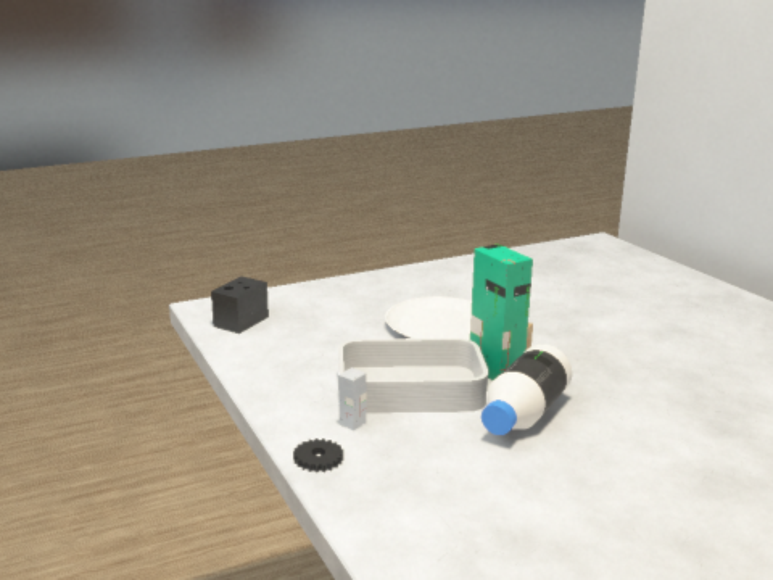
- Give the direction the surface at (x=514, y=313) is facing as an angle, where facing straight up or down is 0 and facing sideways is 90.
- roughly 90 degrees
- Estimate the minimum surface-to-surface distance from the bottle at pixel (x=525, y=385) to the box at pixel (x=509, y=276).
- roughly 1.0 centimetres
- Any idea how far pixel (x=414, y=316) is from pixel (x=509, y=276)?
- roughly 22.9 centimetres
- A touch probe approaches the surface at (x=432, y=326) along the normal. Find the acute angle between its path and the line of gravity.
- roughly 0 degrees
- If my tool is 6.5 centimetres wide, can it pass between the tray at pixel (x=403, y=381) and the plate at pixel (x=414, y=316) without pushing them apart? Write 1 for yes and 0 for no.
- 0
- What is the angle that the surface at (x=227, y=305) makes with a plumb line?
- roughly 1 degree
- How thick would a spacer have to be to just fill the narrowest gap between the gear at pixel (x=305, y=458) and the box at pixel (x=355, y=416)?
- roughly 3.5 centimetres
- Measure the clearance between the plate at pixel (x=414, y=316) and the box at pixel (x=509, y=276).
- roughly 3.1 centimetres
